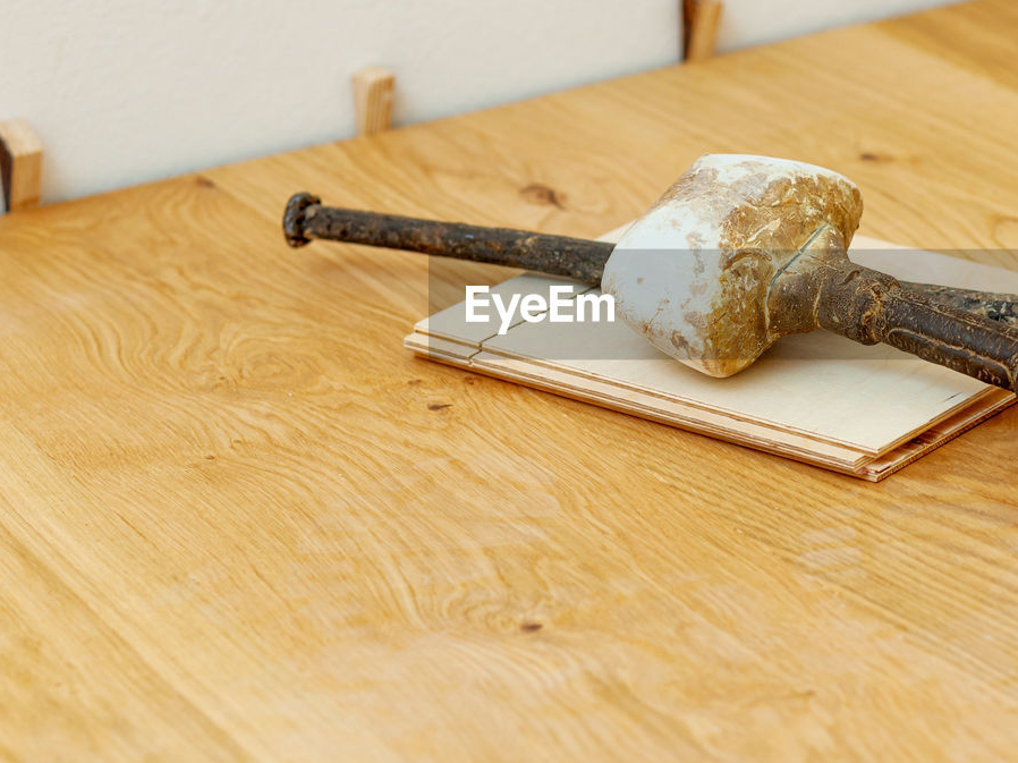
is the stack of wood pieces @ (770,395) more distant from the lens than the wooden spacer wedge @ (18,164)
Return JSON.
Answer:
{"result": false}
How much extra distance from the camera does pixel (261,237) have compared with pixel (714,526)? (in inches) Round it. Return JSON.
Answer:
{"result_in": 11}
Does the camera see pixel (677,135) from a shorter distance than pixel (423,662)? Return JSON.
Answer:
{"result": false}
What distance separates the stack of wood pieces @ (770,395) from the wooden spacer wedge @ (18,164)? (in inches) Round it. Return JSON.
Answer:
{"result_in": 18}
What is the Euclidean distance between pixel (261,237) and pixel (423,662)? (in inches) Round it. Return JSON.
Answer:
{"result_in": 16}
